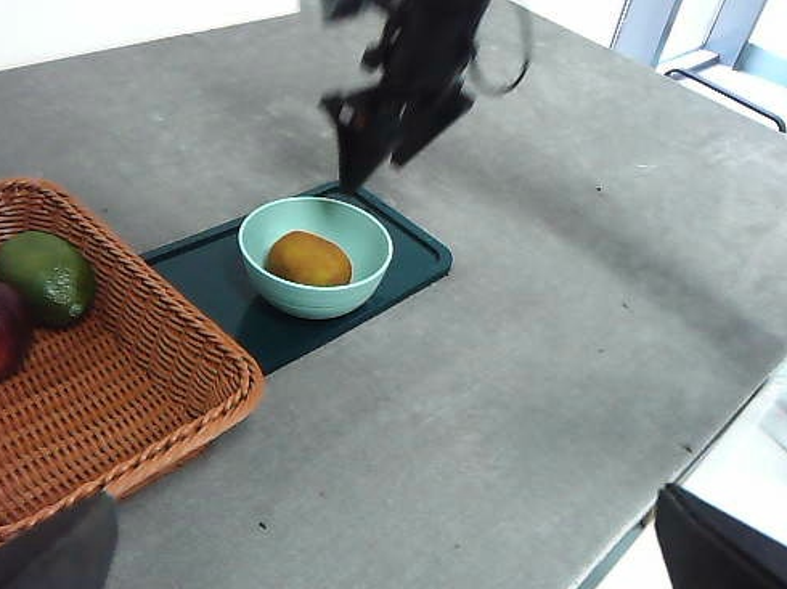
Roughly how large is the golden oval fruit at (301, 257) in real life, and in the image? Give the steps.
True span ≈ 6.5 cm
Opposite edges: (270, 251), (350, 267)
Span in pixels = √((350 - 270)² + (267 - 251)²) = 82 px
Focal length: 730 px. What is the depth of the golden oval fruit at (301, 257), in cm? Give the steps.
Depth = focal length × true span / span in pixels = 730 × 6.5 / 82 = 57.9 cm
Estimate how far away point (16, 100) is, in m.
0.756
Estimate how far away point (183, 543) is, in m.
0.434
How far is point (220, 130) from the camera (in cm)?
77.9
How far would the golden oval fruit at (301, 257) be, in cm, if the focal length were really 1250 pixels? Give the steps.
Depth = focal length × true span / span in pixels = 1250 × 6.5 / 82 = 99.1 cm
